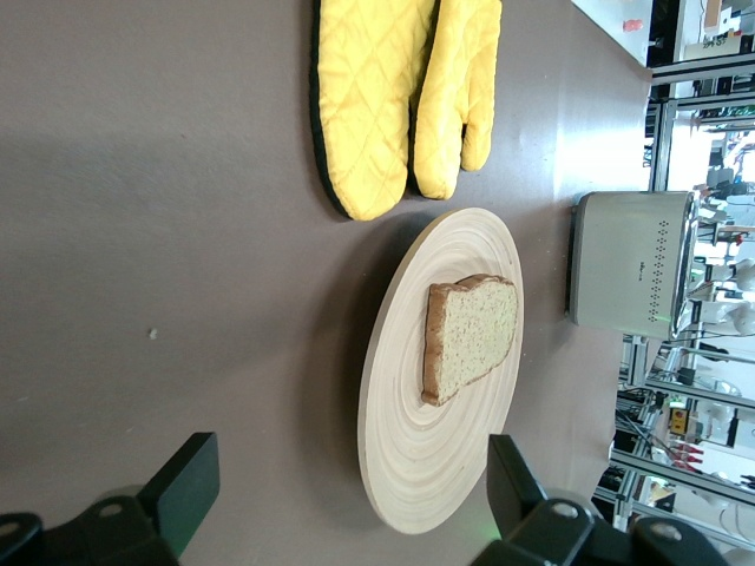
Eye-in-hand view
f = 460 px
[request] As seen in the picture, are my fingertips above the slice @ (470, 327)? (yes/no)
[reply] No
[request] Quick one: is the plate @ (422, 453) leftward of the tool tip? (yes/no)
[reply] No
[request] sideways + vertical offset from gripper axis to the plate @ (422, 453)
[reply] Right by 5.0 centimeters and down by 11.9 centimeters
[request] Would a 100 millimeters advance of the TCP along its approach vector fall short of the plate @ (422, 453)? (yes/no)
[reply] Yes
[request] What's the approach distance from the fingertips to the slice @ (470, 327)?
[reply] 28.4 centimeters
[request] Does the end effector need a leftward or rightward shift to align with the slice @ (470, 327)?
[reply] Right
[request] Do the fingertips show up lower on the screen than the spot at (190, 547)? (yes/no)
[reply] No
